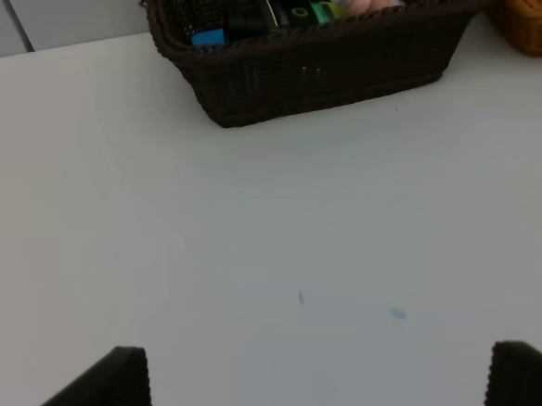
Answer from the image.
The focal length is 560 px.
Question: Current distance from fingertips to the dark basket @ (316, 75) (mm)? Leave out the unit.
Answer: 394

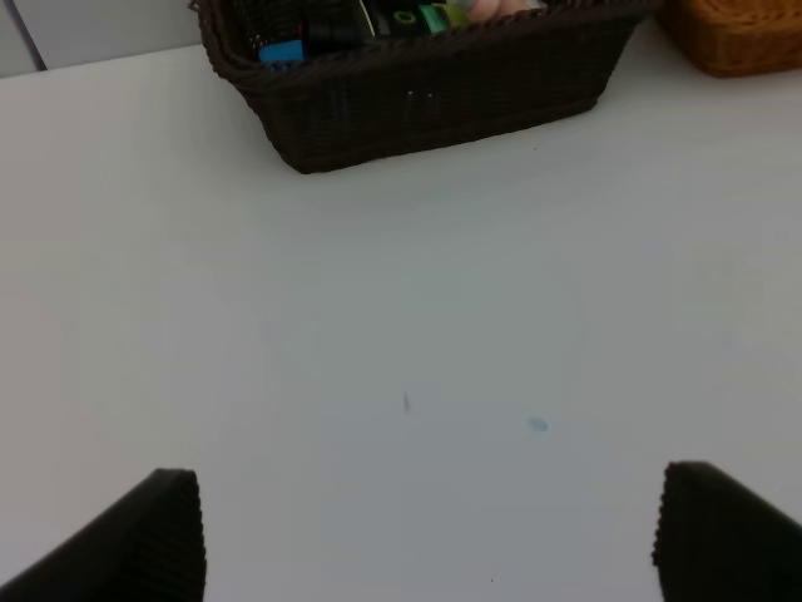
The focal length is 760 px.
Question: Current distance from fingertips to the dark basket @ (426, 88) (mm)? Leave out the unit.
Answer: 385

